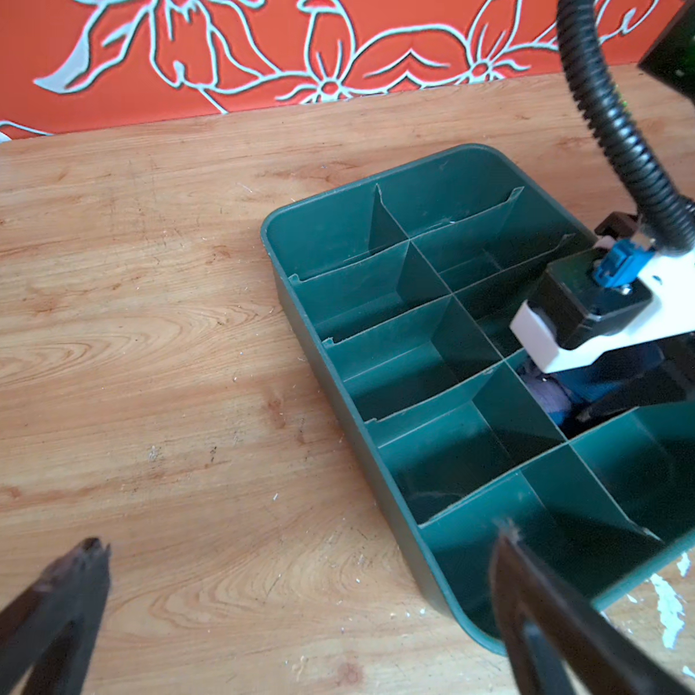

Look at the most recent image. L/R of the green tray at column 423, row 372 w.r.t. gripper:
Right
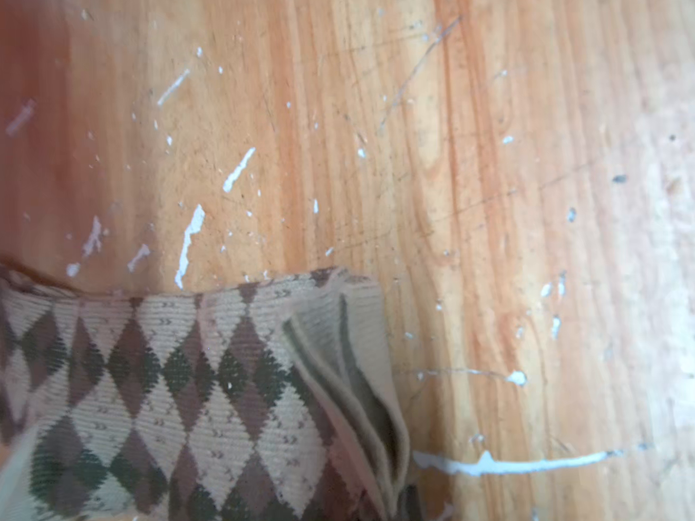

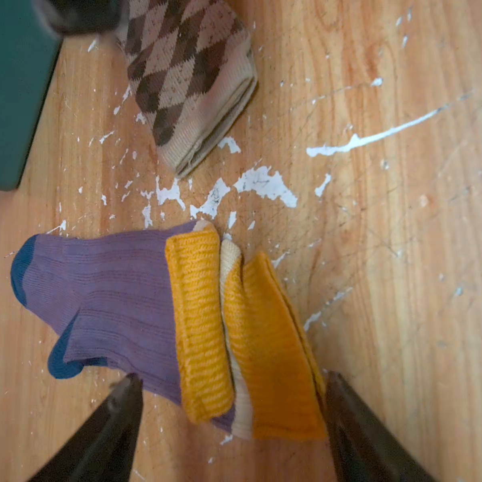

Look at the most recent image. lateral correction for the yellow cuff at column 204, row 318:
Left by 0.010 m
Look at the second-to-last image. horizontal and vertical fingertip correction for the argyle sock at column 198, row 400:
Left by 0.065 m, up by 0.001 m
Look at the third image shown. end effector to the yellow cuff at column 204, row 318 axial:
0.034 m
